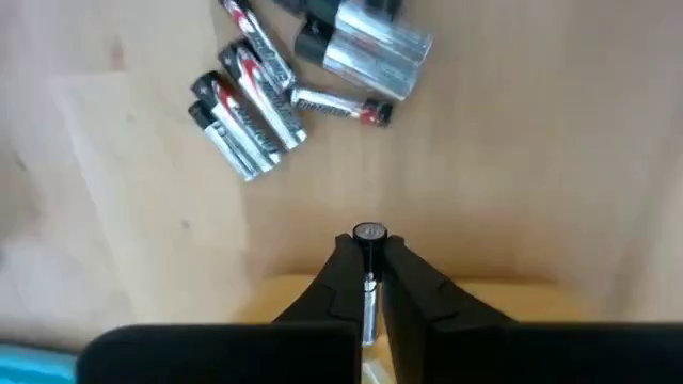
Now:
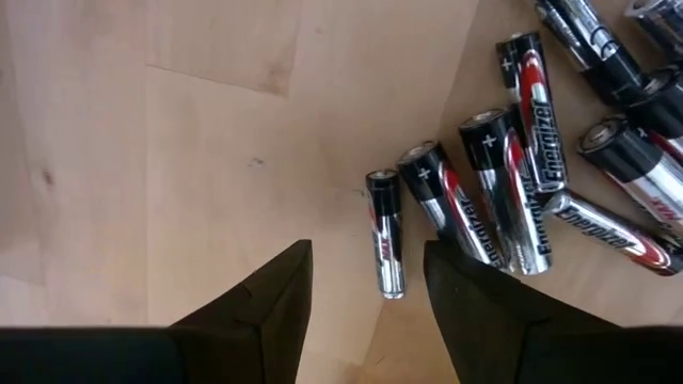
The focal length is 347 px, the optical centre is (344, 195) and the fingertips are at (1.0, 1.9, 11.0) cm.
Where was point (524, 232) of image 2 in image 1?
[275, 119]
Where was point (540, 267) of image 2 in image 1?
[295, 141]
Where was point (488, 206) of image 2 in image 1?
[256, 106]
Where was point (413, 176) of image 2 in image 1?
[200, 97]
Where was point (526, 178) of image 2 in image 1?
[270, 83]
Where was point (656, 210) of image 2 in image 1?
[351, 78]
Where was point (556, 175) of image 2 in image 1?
[281, 77]
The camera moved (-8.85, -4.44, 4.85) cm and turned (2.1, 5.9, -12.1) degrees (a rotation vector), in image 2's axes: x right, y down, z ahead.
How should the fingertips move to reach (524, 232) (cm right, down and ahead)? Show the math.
In image 1: (275, 119)
Lens distortion: small
Corrected for the turn = (275, 119) rotated by (-2.1, -5.9, 12.1) degrees = (255, 114)
Disparity in x = 255 - 524 = -269 px
Pixels from centre = 255 - 344 = -89 px
Depth = (focal length * move right - pixels from centre * move ahead) / disparity = (347 * (-8.85) - (-89) * 4.85) / (-269) = (-3070.95 - (-431.65)) / (-269) = -2639.3 / (-269) = 9.8 cm
Right of the camera = (x - centre x) * depth / focal length = (524 - 344) * 9.8 / 347 = 5.1 cm
Down from the camera = (y - centre y) * depth / focal length = (232 - 195) * 9.8 / 347 = 1.0 cm
From the fingertips = (right, down, depth) - fingertips = (5.1, 1.0, 9.8) - (1.0, 1.9, 11.0) = (4.1, -0.9, -1.2) cm
Between the fingers? maybe
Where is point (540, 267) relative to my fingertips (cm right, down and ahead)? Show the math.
In image 1: (295, 141)
Lens distortion: small
Corrected for the turn = (295, 141) rotated by (-2.1, -5.9, 12.1) degrees = (270, 140)
Disparity in x = 270 - 540 = -270 px
Pixels from centre = 270 - 344 = -74 px
Depth = (focal length * move right - pixels from centre * move ahead) / disparity = (347 * (-8.85) - (-74) * 4.85) / (-270) = (-3070.95 - (-358.9)) / (-270) = -2712.05 / (-270) = 10.0 cm
Right of the camera = (x - centre x) * depth / focal length = (540 - 344) * 10.0 / 347 = 5.6 cm
Down from the camera = (y - centre y) * depth / focal length = (267 - 195) * 10.0 / 347 = 2.1 cm
From the fingertips = (right, down, depth) - fingertips = (5.6, 2.1, 10.0) - (1.0, 1.9, 11.0) = (4.6, 0.2, -1.0) cm
Between the fingers? maybe
